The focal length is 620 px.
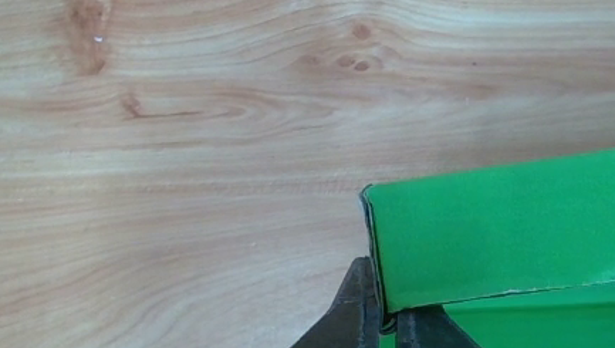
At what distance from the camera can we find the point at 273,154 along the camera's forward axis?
0.198 meters

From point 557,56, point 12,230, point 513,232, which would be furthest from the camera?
point 12,230

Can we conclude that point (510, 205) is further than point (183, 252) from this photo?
No

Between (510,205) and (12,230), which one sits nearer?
(510,205)

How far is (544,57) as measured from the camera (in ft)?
0.606

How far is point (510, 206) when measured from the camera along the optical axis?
105mm

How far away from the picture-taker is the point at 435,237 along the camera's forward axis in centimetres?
10.7

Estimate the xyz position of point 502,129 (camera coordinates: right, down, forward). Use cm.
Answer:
(6.0, -1.4, 18.4)

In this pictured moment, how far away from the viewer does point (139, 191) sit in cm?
20.5

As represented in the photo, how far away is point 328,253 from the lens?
18.9 centimetres

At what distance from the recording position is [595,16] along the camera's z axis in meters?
0.183

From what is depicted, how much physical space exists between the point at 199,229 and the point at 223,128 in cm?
3.3

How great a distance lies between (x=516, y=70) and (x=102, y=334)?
0.502 feet

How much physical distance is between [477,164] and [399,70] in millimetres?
39

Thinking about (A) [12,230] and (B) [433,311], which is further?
(A) [12,230]

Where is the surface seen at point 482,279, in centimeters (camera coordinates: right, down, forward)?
(3.1, 1.8, 10.4)

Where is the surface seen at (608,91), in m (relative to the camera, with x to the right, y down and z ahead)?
(0.093, -0.026, 0.179)

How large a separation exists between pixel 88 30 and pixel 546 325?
0.175 m

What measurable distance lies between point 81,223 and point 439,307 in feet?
0.448

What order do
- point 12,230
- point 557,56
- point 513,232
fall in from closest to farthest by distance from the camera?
1. point 513,232
2. point 557,56
3. point 12,230

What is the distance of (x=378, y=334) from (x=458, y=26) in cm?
12.4

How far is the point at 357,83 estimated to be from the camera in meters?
0.196

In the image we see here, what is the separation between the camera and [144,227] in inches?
7.97
